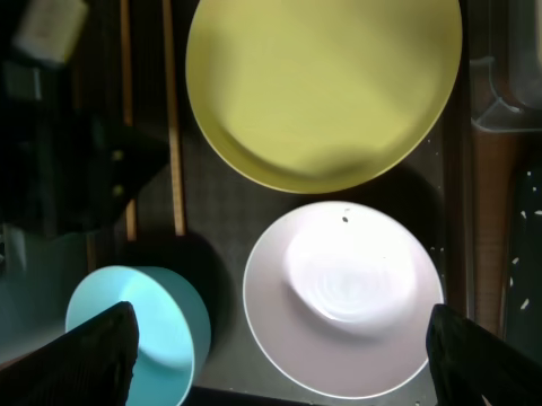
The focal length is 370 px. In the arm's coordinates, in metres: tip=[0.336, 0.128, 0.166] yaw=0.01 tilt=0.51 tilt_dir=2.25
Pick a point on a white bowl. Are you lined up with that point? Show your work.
White bowl: at (342, 287)
Going straight down, the gripper lands at: (358, 243)
Gap right in the picture ≈ -0.010 m
Gap up in the picture ≈ -0.033 m
Picture right, in the arm's axes = (cos(yaw), sin(yaw)) = (cos(0.01), sin(0.01)) = (1.000, 0.010)
Picture up, in the arm's axes = (-sin(yaw), cos(yaw)) = (-0.010, 1.000)
Move = gap right × picture right + gap up × picture up = -0.010 × (1.000, 0.010) + (-0.033) × (-0.010, 1.000) = (-0.010, -0.033) m
New position = tip + move = (0.336, 0.128) + (-0.010, -0.033) = (0.326, 0.095) m
Distance to move = √((-0.010)² + (-0.033)²) = 0.034 m
Lined up (within 0.02 m)? 0.034 ≥ 0.02, so no
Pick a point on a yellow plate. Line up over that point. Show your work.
Yellow plate: at (320, 74)
Going straight down, the gripper lands at: (358, 243)
Gap right in the picture ≈ -0.028 m
Gap up in the picture ≈ 0.117 m
Picture right, in the arm's axes = (cos(yaw), sin(yaw)) = (cos(0.01), sin(0.01)) = (1.000, 0.010)
Picture up, in the arm's axes = (-sin(yaw), cos(yaw)) = (-0.010, 1.000)
Move = gap right × picture right + gap up × picture up = -0.028 × (1.000, 0.010) + 0.117 × (-0.010, 1.000) = (-0.029, 0.117) m
New position = tip + move = (0.336, 0.128) + (-0.029, 0.117) = (0.307, 0.245) m
Distance to move = √((-0.029)² + 0.117²) = 0.121 m
Lined up before moving (within 0.02 m)? 0.121 ≥ 0.02, so no
